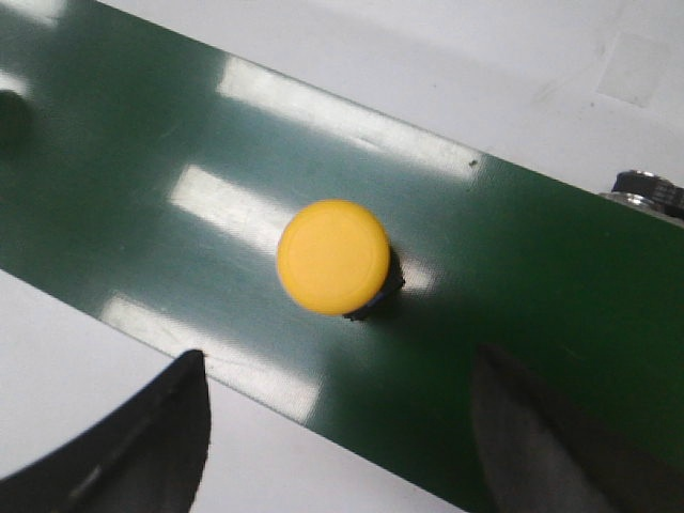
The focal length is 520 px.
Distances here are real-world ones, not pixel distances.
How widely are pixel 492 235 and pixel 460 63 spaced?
137mm

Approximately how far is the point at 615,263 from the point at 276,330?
0.152m

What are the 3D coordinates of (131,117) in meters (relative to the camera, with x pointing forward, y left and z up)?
(0.268, 0.105, 0.064)

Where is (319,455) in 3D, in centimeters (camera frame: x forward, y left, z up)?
(30.5, 1.1, -12.2)

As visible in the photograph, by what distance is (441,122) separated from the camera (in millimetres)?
319

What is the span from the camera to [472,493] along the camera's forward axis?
0.736ft

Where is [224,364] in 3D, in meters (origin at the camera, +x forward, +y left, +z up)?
(0.246, 0.053, -0.056)

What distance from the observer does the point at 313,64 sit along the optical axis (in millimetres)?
335

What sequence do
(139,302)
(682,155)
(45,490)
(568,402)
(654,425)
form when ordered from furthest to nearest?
1. (682,155)
2. (139,302)
3. (654,425)
4. (568,402)
5. (45,490)

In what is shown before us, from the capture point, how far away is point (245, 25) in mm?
345

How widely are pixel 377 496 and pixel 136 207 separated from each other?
0.205m

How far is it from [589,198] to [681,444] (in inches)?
4.22

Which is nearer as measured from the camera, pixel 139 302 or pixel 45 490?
pixel 45 490

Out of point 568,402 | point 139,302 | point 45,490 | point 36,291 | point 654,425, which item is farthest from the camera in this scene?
point 36,291

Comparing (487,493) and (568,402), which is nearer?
(568,402)

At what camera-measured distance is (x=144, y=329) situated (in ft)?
0.834

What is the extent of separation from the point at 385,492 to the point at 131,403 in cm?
24.7

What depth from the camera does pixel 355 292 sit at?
161 millimetres

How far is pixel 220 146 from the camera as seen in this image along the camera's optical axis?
0.850 feet

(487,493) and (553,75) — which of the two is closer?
(487,493)

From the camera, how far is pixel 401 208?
243 millimetres

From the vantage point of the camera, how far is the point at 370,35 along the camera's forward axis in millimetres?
333

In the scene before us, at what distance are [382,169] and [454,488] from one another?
0.143 m
